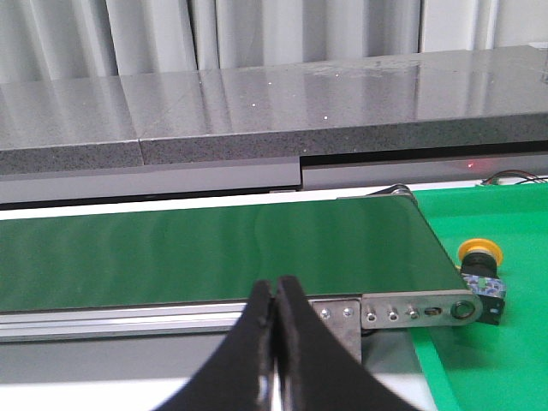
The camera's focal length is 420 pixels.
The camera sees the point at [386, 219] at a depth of 15.3 in.
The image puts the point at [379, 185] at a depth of 24.5 in.
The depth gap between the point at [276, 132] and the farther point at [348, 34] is 22.6 in.
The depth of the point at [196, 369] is 13.3 in.
